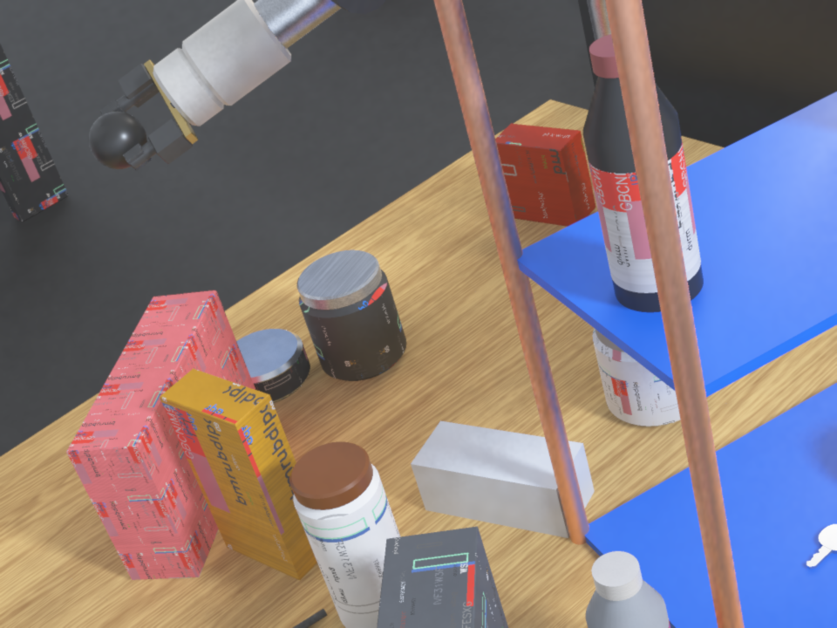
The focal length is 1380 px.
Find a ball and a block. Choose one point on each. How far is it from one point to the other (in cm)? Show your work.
Ball: at (115, 138), depth ≈ 101.1 cm
Block: at (495, 477), depth ≈ 108.5 cm
Offset in the image plane ≈ 38.2 cm
Depth offset = 108.5 − 101.1 = 7.4 cm
Total distance = √(offset in the image plane² + depth offset²) = √(38.2² + 7.4²) = 38.9 cm
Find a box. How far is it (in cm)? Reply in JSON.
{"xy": [546, 174], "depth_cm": 142.8}
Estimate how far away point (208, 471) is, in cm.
110.6
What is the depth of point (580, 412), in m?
1.206
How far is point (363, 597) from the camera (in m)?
1.021
